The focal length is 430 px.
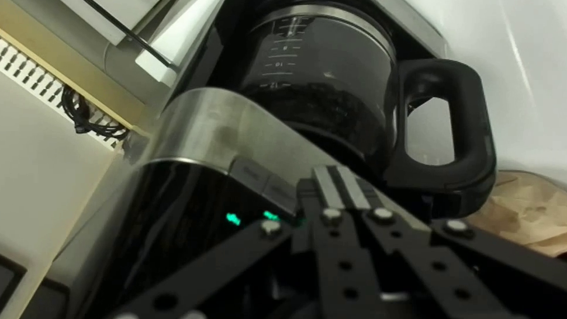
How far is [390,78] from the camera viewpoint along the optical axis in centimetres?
33.1

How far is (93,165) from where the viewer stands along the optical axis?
600 mm

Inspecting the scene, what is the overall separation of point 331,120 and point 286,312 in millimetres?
174

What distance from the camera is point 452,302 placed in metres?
0.090

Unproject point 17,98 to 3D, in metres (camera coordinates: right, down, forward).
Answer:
(-0.364, -0.084, 0.562)

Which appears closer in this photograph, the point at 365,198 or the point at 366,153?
the point at 365,198

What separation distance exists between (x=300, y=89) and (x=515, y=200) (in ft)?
1.110

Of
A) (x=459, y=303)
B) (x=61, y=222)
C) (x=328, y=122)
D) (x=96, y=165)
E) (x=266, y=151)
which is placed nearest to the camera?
(x=459, y=303)

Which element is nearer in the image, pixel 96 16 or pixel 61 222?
pixel 61 222

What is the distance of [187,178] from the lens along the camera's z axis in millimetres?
164

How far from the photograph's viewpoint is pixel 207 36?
0.355 m

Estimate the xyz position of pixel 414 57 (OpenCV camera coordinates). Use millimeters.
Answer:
(111, -88, 374)

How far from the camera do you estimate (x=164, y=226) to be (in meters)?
0.159

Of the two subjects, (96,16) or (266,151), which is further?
(96,16)

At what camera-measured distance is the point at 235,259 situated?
0.353ft

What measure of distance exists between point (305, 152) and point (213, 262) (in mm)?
102

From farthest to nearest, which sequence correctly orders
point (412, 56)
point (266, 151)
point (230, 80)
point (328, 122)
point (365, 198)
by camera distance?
point (412, 56), point (230, 80), point (328, 122), point (266, 151), point (365, 198)

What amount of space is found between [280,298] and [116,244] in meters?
0.069

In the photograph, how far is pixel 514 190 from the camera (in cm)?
50.0

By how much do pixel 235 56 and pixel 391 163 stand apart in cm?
14.9

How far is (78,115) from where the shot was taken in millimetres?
591

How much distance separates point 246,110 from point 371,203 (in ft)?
0.255

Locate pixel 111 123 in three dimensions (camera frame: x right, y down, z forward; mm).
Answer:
(-251, -53, 611)
